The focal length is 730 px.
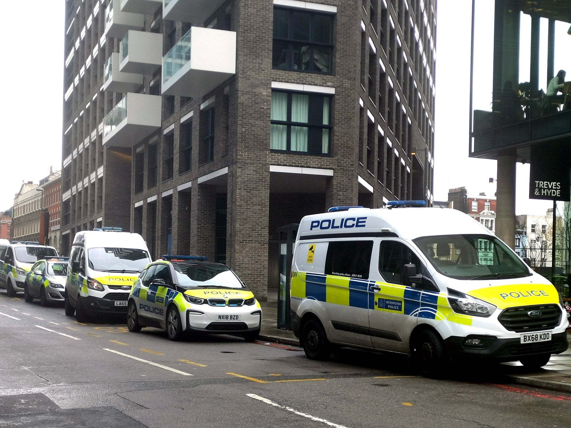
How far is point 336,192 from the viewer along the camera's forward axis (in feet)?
88.9

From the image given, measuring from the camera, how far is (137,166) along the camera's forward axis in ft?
137

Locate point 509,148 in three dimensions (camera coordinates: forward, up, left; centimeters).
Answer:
(1805, 161, -552)

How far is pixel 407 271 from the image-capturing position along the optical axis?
388 inches

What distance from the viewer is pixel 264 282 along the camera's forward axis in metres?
26.4

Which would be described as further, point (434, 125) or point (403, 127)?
point (434, 125)

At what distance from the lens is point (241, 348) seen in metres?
13.6

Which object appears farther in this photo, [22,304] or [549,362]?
[22,304]

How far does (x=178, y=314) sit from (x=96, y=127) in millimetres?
40990

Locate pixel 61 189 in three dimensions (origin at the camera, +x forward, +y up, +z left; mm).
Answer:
(69312, 2309, 21229)

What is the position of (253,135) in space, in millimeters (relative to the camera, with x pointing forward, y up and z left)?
(26500, 2856, 1168)

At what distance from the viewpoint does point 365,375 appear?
10000 mm

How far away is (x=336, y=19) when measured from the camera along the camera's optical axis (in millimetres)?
27547

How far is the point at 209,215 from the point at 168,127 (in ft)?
21.3

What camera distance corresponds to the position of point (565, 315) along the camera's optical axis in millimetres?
9734

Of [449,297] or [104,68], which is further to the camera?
[104,68]

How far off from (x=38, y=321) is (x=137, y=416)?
12882 millimetres

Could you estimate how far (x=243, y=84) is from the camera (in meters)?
26.5

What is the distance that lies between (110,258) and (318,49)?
12370 millimetres

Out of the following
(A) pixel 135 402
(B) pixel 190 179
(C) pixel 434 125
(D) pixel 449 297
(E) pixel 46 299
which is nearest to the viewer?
(A) pixel 135 402

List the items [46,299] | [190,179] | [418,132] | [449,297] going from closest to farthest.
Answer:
1. [449,297]
2. [46,299]
3. [190,179]
4. [418,132]

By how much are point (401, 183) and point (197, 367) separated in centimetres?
3265

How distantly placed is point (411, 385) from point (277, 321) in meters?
8.67
